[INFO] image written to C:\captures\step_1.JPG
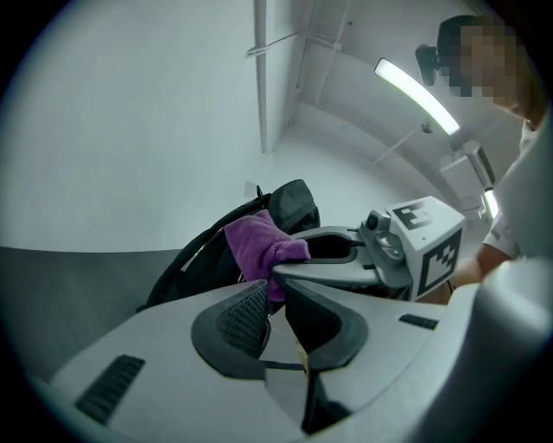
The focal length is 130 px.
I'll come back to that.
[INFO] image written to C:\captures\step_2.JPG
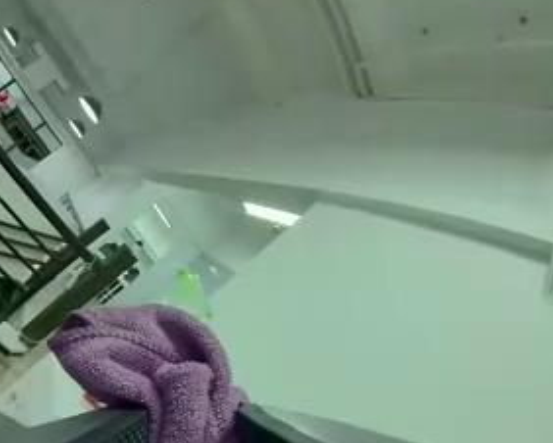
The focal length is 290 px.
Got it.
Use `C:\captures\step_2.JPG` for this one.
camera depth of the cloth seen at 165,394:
0.09 m
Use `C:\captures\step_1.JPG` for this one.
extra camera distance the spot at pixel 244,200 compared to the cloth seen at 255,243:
1.56 m
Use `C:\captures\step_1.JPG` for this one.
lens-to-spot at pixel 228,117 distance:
0.71 m
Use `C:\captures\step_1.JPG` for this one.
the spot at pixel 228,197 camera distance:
1.26 m
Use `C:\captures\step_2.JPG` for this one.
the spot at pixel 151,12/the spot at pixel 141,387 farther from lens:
the spot at pixel 151,12
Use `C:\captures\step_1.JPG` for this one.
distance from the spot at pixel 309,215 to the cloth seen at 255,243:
0.16 m
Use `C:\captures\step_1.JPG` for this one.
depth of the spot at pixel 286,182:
1.84 m
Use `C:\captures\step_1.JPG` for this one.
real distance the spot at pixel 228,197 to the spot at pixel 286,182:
0.91 m
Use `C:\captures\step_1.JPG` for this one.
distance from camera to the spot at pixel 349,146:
2.02 m
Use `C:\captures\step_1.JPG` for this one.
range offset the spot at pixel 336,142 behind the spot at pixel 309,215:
1.76 m
